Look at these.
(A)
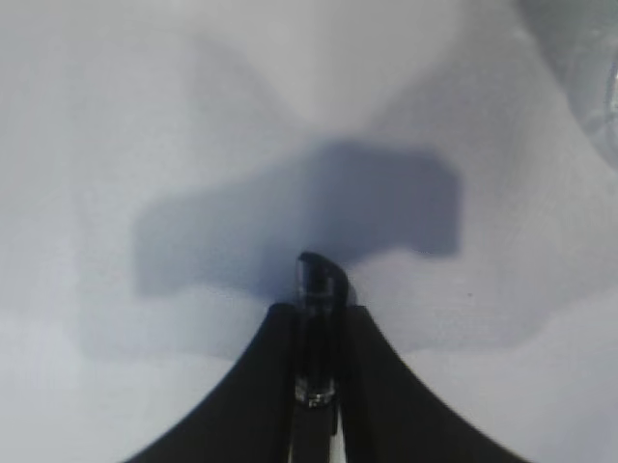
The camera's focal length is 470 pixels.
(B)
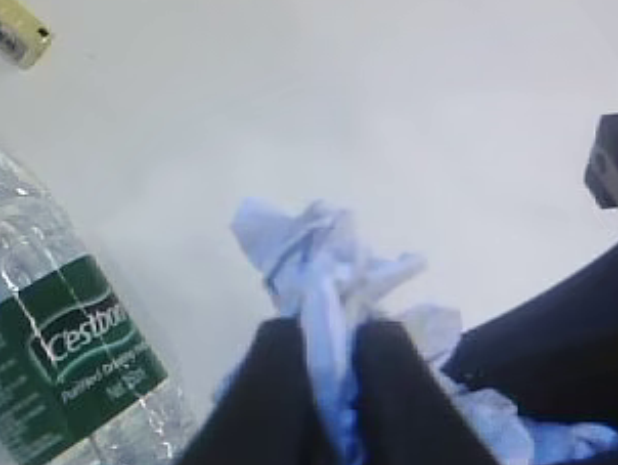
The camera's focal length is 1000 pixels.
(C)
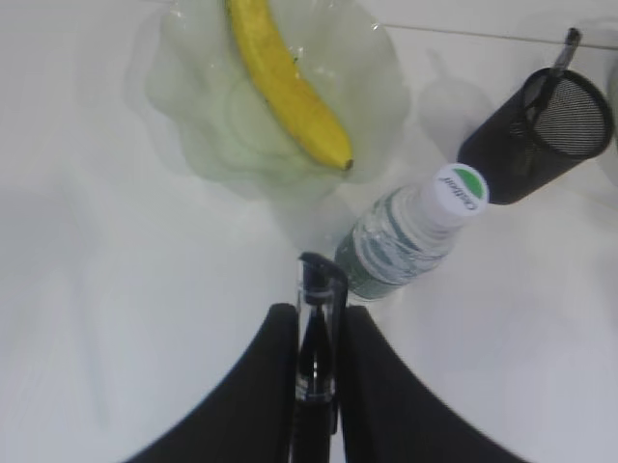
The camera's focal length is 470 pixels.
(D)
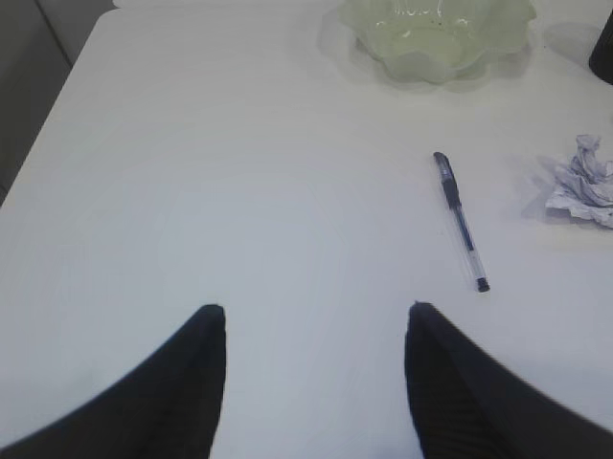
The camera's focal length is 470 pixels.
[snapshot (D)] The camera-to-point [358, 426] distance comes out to 31.9 centimeters.
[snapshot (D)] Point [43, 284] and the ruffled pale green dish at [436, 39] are 51.4 centimeters apart.
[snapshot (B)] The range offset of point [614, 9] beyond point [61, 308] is 31.7 centimeters.
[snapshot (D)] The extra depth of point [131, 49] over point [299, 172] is 14.3 centimeters.
